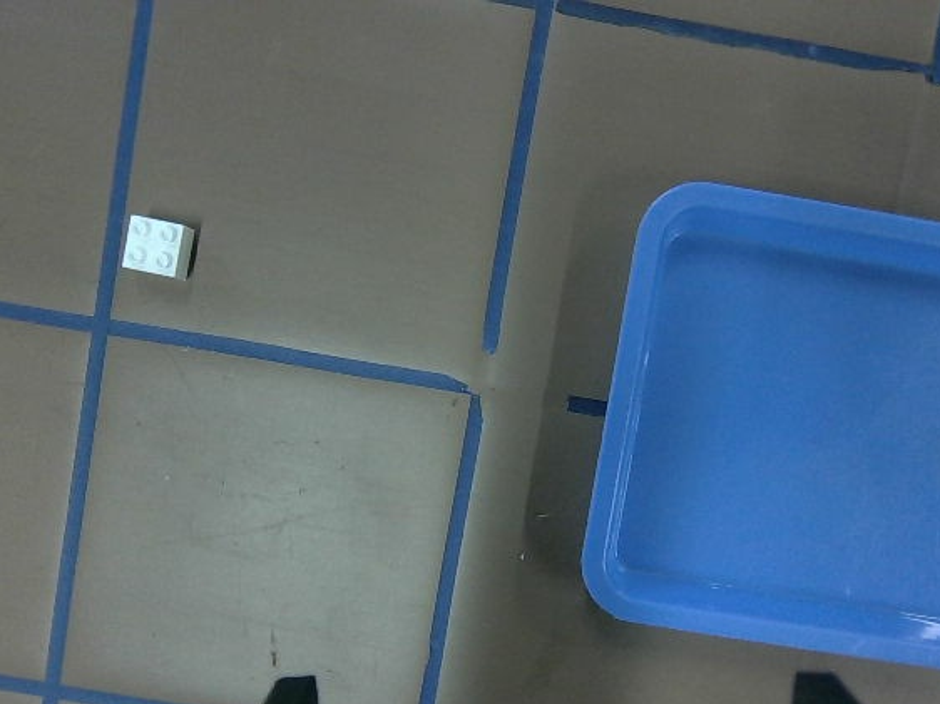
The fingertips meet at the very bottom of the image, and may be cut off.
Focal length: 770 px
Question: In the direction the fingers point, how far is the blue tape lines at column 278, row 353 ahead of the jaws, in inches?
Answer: Roughly 13.2 in.

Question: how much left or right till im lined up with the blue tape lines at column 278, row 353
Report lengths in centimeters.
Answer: Left: 15.2 cm.

